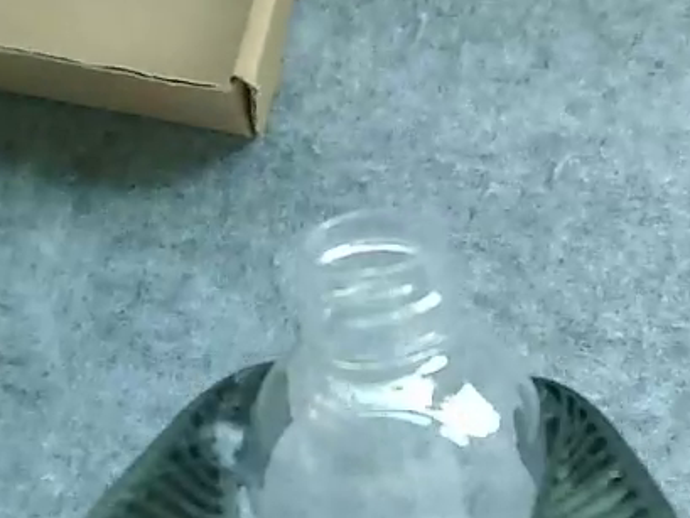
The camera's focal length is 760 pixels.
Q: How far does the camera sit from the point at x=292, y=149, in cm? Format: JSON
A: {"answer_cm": 23.5}
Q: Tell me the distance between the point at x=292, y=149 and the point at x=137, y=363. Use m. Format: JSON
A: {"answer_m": 0.077}
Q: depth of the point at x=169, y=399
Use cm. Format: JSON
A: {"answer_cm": 22.1}
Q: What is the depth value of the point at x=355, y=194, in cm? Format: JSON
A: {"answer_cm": 23.3}
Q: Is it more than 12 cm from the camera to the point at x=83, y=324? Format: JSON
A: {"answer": true}
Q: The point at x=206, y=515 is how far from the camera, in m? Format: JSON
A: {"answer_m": 0.097}
